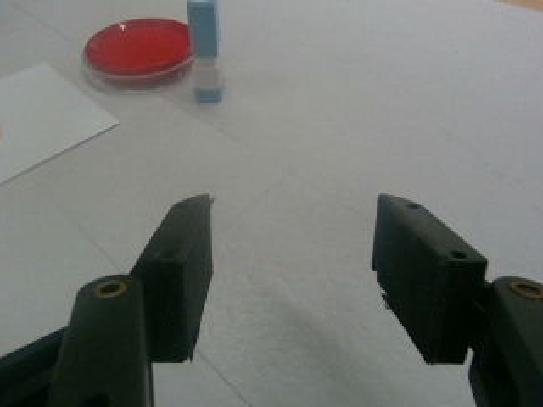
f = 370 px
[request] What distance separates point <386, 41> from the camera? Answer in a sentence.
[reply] The camera sees point <386, 41> at a depth of 0.287 metres.
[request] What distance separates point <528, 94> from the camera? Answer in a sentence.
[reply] The camera sees point <528, 94> at a depth of 0.244 metres.
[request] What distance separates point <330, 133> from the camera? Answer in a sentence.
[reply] The camera sees point <330, 133> at a depth of 0.213 metres.
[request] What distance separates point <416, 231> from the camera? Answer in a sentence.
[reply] The camera sees point <416, 231> at a depth of 0.079 metres.
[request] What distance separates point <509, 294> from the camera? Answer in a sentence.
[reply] The camera sees point <509, 294> at a depth of 0.063 metres.
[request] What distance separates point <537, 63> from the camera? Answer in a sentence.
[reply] The camera sees point <537, 63> at a depth of 0.268 metres.
